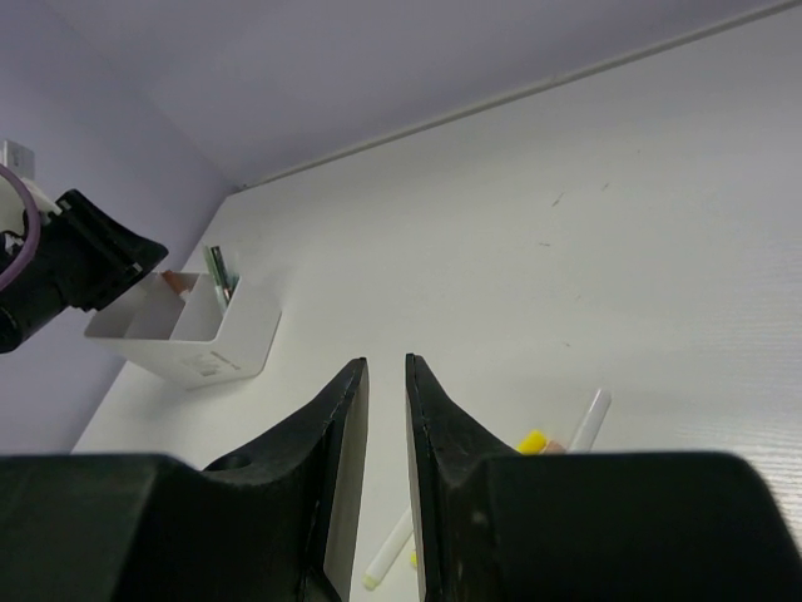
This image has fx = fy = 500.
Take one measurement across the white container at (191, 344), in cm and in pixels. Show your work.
Real size ≈ 12.7 cm
Edge pixels: (161, 375), (208, 275)
Size in pixels = √((208 − 161)² + (375 − 275)²) = 110 px
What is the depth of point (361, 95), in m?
0.705
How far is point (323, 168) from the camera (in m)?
0.769
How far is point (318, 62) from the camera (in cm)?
67.7
